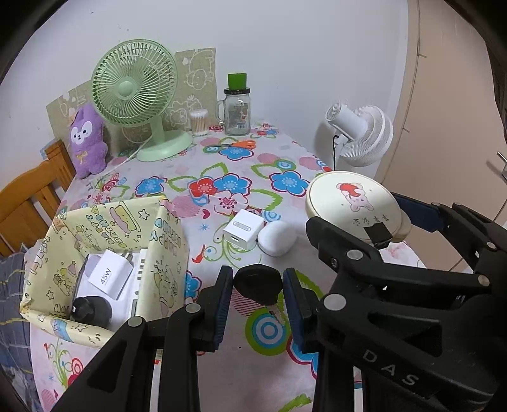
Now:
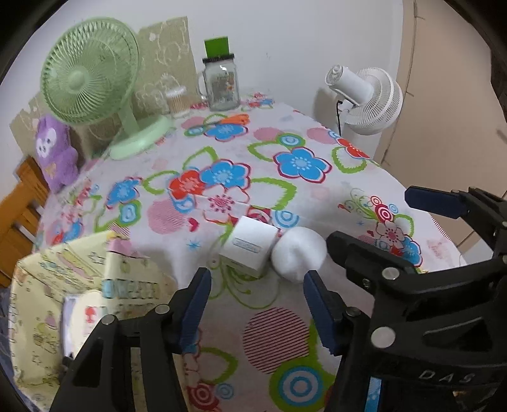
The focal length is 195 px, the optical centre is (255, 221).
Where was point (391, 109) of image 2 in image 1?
[380, 143]
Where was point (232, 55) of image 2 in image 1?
[248, 90]
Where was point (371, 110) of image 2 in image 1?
[363, 144]
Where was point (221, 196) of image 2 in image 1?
[227, 198]
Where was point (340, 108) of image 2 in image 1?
[336, 142]
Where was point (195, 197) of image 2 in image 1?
[208, 196]
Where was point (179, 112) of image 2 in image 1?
[200, 131]
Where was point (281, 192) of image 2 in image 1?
[271, 200]
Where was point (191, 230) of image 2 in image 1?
[203, 217]
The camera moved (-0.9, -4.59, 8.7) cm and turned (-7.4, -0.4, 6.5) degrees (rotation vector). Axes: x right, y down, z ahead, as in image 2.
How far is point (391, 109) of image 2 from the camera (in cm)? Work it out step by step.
Same point in image 1: (380, 143)
Lens distortion: too large to triangulate
Depth ~ 42.9 cm
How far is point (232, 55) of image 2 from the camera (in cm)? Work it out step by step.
Same point in image 1: (248, 90)
Lens distortion: too large to triangulate
Depth ~ 30.8 cm
